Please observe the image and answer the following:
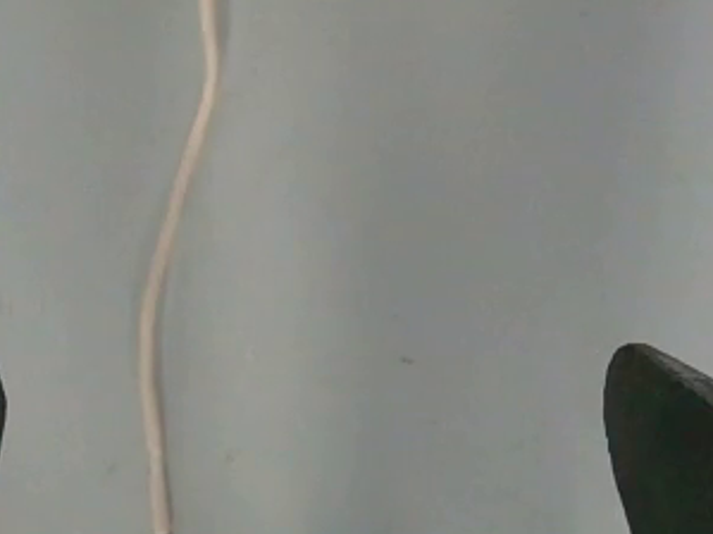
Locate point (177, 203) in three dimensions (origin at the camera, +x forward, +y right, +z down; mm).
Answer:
(367, -65, -23)

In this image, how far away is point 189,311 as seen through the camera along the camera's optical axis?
0.368 m

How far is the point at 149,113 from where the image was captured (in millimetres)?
369

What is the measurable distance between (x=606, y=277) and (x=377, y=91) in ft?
0.329

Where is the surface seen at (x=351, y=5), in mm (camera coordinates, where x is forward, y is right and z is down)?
(358, -2, -92)

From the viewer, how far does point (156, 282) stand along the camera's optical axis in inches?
14.47

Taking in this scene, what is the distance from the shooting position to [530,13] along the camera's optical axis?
0.350 m

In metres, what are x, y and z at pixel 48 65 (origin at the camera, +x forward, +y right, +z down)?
(0.374, -0.114, -0.075)

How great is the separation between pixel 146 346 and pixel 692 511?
27.6cm

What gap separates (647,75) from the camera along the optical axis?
0.346 m

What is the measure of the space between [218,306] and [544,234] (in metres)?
0.117

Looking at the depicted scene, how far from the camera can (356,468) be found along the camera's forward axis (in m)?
0.362

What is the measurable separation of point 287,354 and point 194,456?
51 mm

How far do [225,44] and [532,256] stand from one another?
0.131 m

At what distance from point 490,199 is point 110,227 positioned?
0.137 metres

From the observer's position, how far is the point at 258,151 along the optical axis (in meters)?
0.364

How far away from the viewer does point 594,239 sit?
1.145ft

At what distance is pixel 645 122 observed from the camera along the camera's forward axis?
0.346 meters
